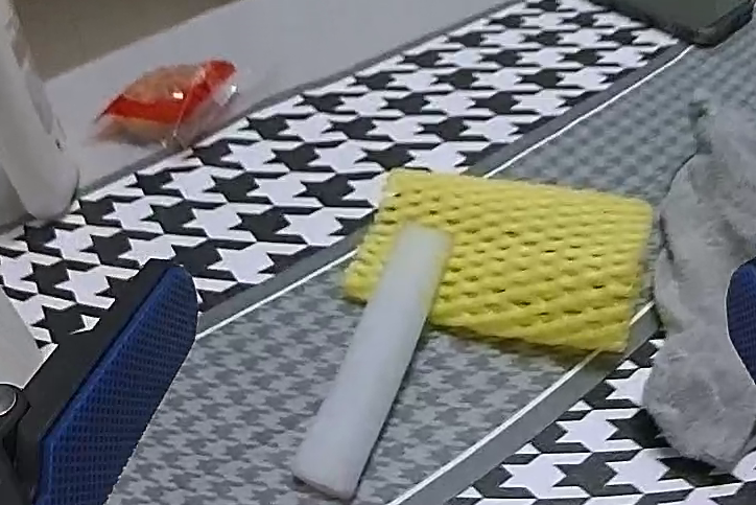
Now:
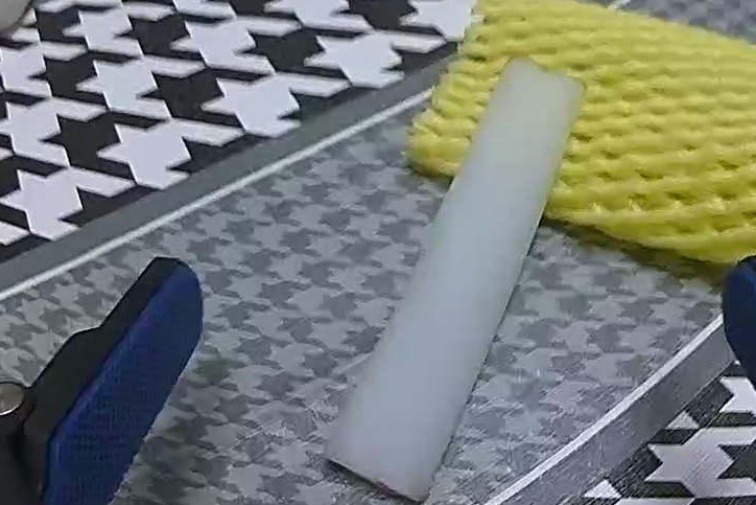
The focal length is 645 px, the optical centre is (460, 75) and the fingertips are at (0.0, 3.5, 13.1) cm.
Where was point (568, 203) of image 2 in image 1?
[446, 313]
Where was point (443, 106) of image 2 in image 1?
[364, 256]
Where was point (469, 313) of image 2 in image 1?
[374, 383]
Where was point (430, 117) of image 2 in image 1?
[356, 264]
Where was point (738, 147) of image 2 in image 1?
[555, 265]
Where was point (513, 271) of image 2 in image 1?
[405, 356]
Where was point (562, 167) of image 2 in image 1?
[440, 290]
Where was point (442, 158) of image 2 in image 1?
[363, 290]
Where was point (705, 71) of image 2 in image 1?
[538, 216]
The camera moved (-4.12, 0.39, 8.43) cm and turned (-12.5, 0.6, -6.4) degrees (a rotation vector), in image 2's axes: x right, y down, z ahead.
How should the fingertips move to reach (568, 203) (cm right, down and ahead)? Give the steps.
Same point in image 1: (446, 313)
Lens distortion: small
Without the rotation = (446, 313) rotated by (12.5, -0.6, 6.4) degrees = (423, 160)
Parallax in x = 423 - 568 = -145 px
Pixels from centre = 423 - 460 = -37 px
Depth = (focal length · move right - pixels from centre · move ahead) / parallax = (645 · (-4.12) - (-37) · 8.43) / (-145) = (-2657.4 - (-311.91)) / (-145) = -2345.49 / (-145) = 16.2 cm
Right of the camera = (x - centre x) · depth / focal length = (568 - 460) · 16.2 / 645 = 2.7 cm
Down from the camera = (y - centre y) · depth / focal length = (203 - 75) · 16.2 / 645 = 3.2 cm
From the fingertips = (right, down, depth) - fingertips = (2.7, 3.2, 16.2) - (0.0, 3.5, 13.1) = (2.7, -0.3, 3.1) cm
Is that point where the fingertips would close? no
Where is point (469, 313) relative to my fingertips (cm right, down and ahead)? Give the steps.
Same point in image 1: (374, 383)
Lens distortion: too large to triangulate
Depth ≈ 13.0 cm
Right of the camera ≈ 0.2 cm
Down from the camera ≈ 5.0 cm
From the fingertips = (right, down, depth) - fingertips = (0.2, 5.0, 13.0) - (0.0, 3.5, 13.1) = (0.2, 1.5, -0.1) cm
Is that point where the fingertips would close? maybe
